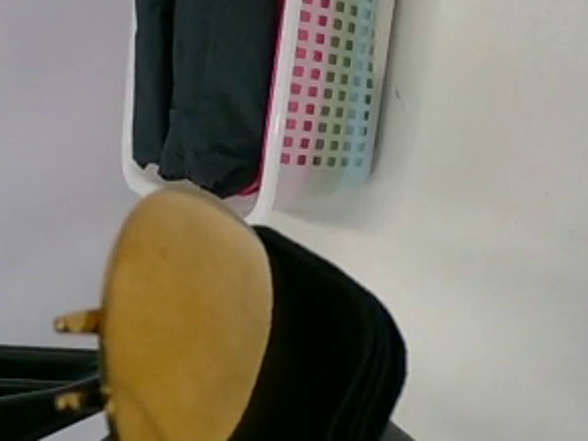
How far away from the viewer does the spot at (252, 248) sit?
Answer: 8.9 cm.
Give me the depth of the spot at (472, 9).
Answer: About 47.0 cm from the camera.
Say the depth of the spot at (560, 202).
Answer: 40.9 cm from the camera.
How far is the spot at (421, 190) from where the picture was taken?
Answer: The camera is 50.1 cm from the spot at (421, 190).
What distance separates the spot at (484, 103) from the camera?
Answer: Roughly 45.9 cm from the viewpoint.
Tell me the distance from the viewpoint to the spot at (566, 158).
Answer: Roughly 40.7 cm from the viewpoint.
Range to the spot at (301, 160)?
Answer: It's roughly 48.0 cm from the lens.
